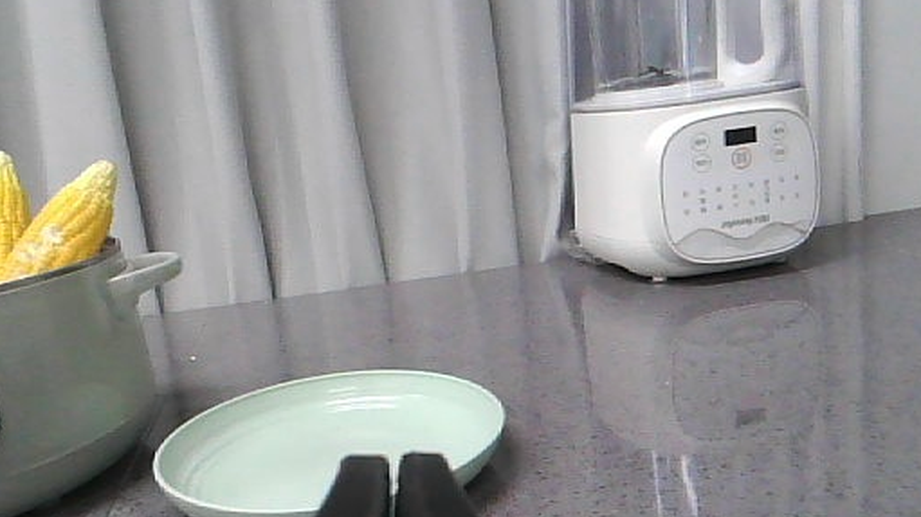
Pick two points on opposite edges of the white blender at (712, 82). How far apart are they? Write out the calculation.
Physical span ≈ 22.3 cm
Edge pixels: (571, 88), (800, 79)
Span in pixels = sqrt((800 - 571)^2 + (88 - 79)^2) = 229 px
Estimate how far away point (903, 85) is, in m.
1.005
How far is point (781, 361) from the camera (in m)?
0.607
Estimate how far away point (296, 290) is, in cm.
100.9
